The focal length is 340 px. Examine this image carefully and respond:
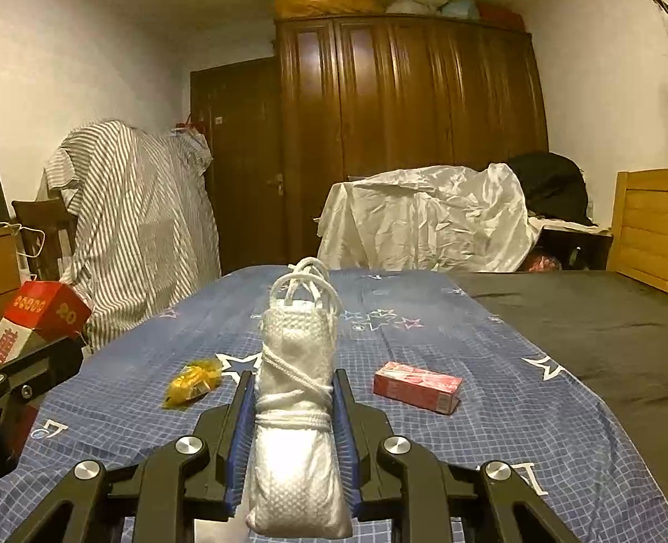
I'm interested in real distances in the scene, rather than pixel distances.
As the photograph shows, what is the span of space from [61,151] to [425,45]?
7.691 ft

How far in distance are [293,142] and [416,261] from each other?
1.146m

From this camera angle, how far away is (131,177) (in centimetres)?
141.0

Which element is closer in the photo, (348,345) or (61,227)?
(348,345)

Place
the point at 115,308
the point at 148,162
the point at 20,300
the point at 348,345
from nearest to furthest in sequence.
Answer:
1. the point at 20,300
2. the point at 348,345
3. the point at 115,308
4. the point at 148,162

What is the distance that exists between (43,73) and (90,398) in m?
1.773

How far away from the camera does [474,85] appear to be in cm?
197.7

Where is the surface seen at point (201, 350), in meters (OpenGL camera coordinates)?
(-0.258, -0.154, -0.621)

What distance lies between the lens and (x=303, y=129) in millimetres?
2117

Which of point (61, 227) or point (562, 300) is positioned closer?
point (562, 300)

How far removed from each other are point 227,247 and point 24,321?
9.111 ft

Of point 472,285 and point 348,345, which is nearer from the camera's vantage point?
point 348,345

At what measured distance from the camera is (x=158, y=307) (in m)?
1.435

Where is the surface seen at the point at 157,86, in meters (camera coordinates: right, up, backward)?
(-1.335, 1.501, -2.158)

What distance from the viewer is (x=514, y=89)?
1.952m

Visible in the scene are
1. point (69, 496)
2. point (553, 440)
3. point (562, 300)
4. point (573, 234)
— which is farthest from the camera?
point (573, 234)

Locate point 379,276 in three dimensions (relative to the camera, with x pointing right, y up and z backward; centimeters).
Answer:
(17.0, -1.7, -127.7)

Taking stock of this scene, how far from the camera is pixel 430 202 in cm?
162.0

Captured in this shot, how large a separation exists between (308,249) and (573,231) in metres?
1.592

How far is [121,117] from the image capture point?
69.92 inches

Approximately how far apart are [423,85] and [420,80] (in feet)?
0.147

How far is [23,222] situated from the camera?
996mm

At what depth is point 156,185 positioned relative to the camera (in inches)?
64.66
